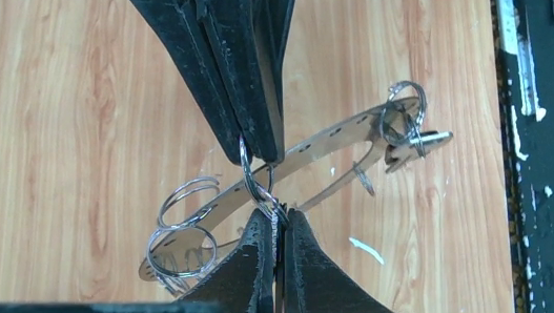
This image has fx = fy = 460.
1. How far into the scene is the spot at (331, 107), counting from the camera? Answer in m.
0.401 meters
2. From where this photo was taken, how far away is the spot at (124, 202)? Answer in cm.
43.2 centimeters
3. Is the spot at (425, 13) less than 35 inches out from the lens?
yes
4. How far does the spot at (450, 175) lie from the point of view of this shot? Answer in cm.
36.8 centimeters
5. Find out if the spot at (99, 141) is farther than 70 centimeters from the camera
no
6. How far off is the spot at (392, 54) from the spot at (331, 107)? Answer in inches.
2.8 inches
